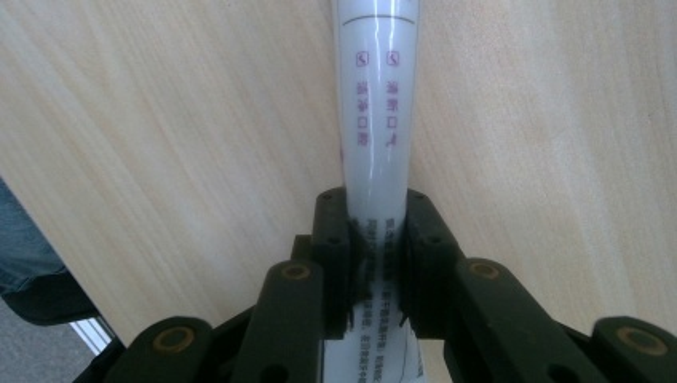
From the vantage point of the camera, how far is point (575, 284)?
0.428 feet

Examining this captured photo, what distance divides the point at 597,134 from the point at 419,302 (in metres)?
0.088

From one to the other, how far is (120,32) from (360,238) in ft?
0.343

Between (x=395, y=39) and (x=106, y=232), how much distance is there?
13.4cm

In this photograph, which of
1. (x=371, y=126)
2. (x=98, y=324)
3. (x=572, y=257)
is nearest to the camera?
(x=371, y=126)

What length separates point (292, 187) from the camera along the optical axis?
5.00 inches

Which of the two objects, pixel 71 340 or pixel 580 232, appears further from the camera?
pixel 71 340

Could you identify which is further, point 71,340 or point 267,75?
point 71,340

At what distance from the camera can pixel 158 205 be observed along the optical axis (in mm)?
134

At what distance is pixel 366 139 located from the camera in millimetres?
78

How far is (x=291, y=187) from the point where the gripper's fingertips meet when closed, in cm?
3.1

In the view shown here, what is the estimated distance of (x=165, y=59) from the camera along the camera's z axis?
116mm

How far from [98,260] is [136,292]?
0.020m

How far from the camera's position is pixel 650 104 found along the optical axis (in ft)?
0.356

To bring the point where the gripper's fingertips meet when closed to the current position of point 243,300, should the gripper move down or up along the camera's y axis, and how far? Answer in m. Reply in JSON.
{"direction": "down", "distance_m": 0.039}

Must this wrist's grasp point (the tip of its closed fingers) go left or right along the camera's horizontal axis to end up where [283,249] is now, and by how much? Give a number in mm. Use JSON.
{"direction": "left", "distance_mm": 30}

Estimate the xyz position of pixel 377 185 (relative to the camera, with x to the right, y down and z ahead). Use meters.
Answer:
(0.009, -0.001, 0.081)

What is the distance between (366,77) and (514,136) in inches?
2.65

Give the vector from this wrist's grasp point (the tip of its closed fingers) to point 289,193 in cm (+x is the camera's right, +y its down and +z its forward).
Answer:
(-2.6, -0.6, 1.6)

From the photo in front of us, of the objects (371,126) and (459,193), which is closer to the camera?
(371,126)

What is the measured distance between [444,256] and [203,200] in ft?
0.310

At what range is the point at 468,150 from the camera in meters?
0.118

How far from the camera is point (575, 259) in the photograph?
12.7cm

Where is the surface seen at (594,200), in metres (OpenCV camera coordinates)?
(0.089, 0.003, 0.120)

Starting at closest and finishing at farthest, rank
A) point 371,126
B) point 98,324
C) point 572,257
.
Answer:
point 371,126 < point 572,257 < point 98,324

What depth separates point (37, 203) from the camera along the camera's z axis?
0.449 ft

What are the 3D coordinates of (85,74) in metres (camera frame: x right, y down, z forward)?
(-0.087, -0.041, 0.119)
